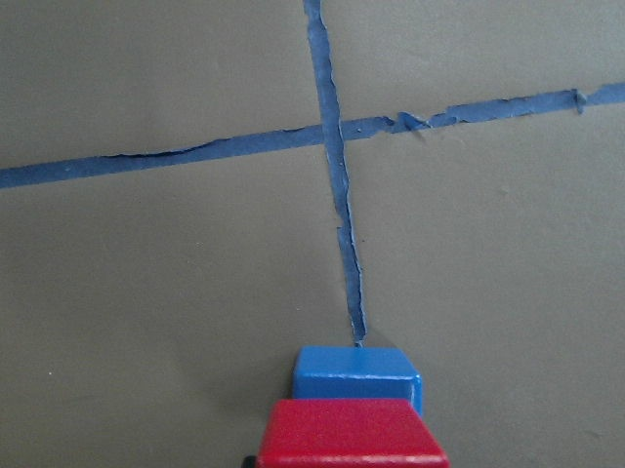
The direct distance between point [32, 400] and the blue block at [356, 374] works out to 16 centimeters.
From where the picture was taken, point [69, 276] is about 23 centimeters away.
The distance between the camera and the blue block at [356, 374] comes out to 18 centimeters.
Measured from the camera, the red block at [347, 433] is 14 centimeters away.
